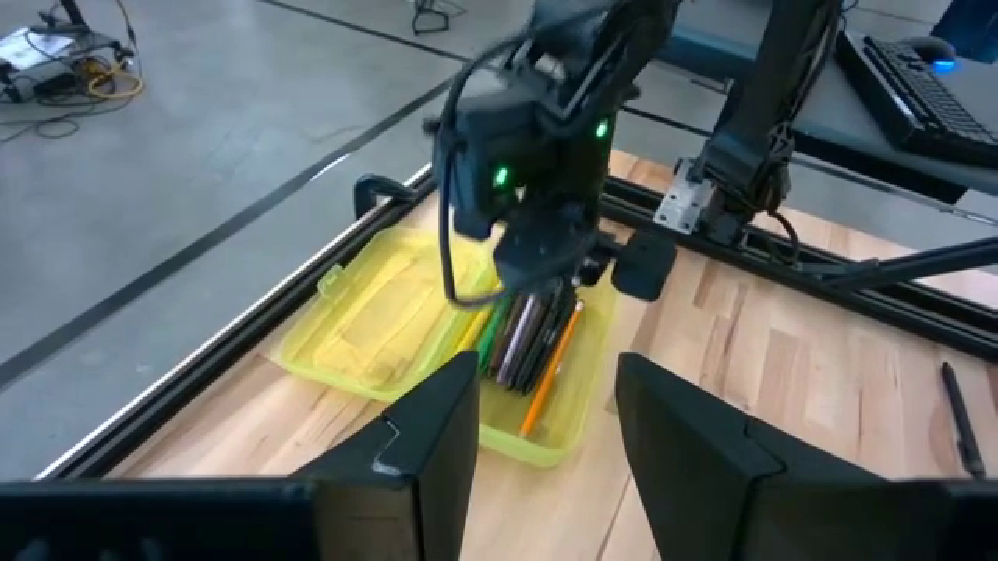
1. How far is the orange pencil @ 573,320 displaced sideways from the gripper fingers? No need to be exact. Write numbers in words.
Right: six centimetres.
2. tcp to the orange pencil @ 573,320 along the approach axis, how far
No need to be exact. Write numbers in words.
Thirty-nine centimetres.
